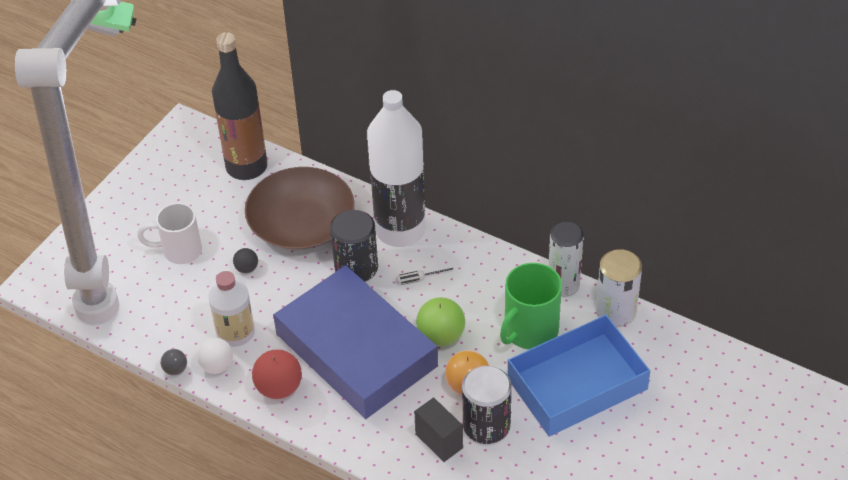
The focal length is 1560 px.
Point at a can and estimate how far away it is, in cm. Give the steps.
Position in the image: (486, 404)
Opposite edges: (487, 366), (487, 443)
Apparent size = 443 − 366 = 77 px
True size ≈ 12.3 cm
Distance = focal length × true size ÷ apparent size = 1560 × 12.3 ÷ 77 = 249.2 cm
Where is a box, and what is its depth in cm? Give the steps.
Position in the image: (438, 429)
Opposite edges: (417, 409), (459, 449)
Apparent size = √((459 − 417)² + (449 − 409)²) = 58 px
True size ≈ 8.9 cm
Distance = focal length × true size ÷ apparent size = 1560 × 8.9 ÷ 58 = 239.4 cm
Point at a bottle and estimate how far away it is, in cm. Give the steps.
Position in the image: (397, 173)
Opposite edges: (370, 170), (422, 166)
Apparent size = √((422 − 370)² + (170 − 166)²) = 52 px
True size ≈ 8.4 cm
Distance = focal length × true size ÷ apparent size = 1560 × 8.4 ÷ 52 = 252.0 cm
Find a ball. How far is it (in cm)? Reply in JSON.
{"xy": [245, 260], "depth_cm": 260.1}
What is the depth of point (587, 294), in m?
2.58
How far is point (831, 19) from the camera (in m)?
2.44
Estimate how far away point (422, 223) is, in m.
2.65
